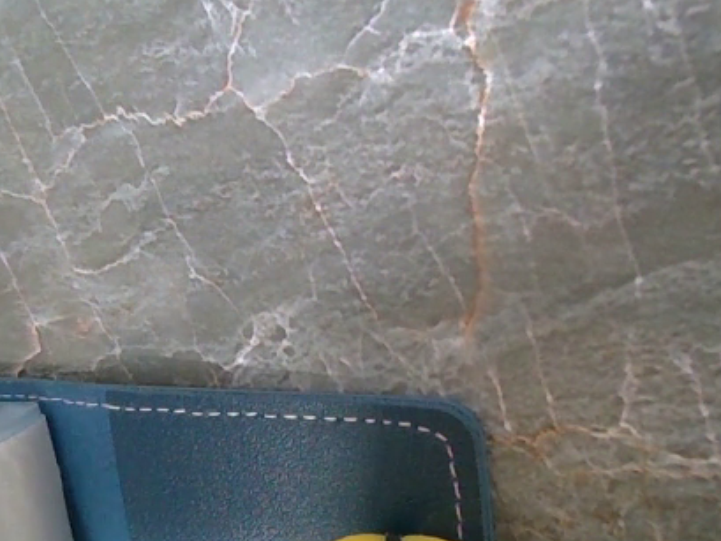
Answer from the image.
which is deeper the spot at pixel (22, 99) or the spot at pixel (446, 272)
The spot at pixel (22, 99).
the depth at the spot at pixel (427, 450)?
Approximately 8.6 cm.
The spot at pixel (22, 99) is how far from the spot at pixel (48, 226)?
Approximately 1.9 cm.
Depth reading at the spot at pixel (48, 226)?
Approximately 11.1 cm.
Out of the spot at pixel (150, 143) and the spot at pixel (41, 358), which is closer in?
The spot at pixel (150, 143).
